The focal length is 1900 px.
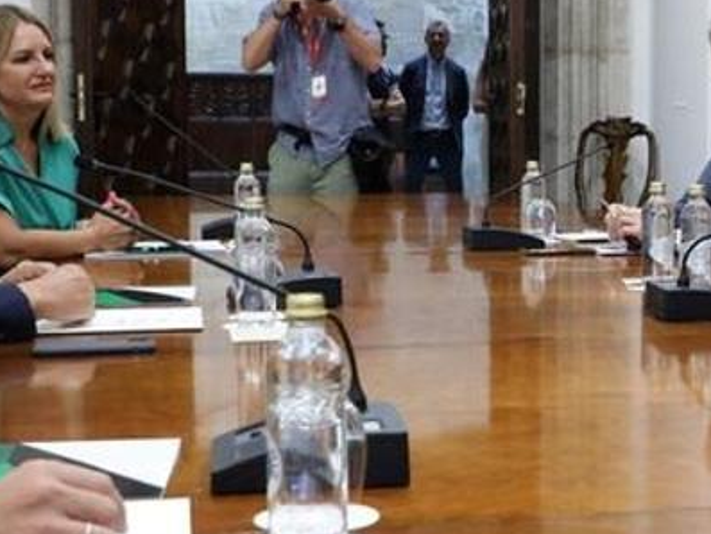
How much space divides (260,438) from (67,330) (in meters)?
1.19

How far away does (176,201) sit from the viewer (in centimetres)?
685

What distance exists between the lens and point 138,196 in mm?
8674

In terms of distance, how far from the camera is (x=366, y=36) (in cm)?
791

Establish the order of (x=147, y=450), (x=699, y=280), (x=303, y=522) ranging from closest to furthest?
(x=303, y=522), (x=147, y=450), (x=699, y=280)

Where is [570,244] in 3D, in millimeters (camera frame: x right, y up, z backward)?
(488, 52, -4320)

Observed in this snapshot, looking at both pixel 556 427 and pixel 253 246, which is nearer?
pixel 556 427

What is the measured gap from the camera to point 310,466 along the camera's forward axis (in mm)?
1542

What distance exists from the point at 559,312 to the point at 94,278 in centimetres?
115

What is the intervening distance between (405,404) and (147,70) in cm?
687

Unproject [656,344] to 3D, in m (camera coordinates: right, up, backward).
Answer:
(0.42, -0.11, -2.67)

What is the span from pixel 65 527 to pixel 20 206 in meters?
2.93

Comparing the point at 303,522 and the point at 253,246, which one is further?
the point at 253,246

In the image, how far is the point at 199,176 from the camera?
11.7 meters

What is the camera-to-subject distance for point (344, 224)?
5295 mm

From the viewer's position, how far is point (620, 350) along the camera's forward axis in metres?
2.63

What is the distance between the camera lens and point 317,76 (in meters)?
7.68

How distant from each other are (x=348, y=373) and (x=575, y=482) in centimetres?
44

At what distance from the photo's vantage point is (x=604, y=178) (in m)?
7.52

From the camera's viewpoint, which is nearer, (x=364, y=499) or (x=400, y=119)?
(x=364, y=499)

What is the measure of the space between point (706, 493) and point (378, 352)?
41.6 inches

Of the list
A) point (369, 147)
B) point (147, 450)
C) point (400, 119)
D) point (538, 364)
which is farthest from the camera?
point (400, 119)

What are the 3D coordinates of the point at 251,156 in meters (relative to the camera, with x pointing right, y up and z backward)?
(-0.66, 0.72, -12.63)
